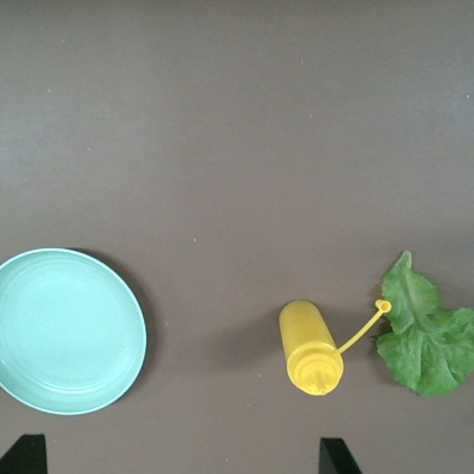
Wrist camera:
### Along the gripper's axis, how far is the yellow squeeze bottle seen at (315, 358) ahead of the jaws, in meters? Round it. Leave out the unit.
0.22

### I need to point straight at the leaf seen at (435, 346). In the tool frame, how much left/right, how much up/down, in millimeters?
right by 257, then down by 56

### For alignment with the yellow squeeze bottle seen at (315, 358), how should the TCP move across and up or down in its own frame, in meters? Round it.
right by 0.09, then down by 0.03

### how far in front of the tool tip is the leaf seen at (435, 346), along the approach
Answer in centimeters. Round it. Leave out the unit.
35

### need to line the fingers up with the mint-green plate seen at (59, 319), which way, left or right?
left

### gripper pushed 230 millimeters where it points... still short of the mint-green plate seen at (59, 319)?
yes

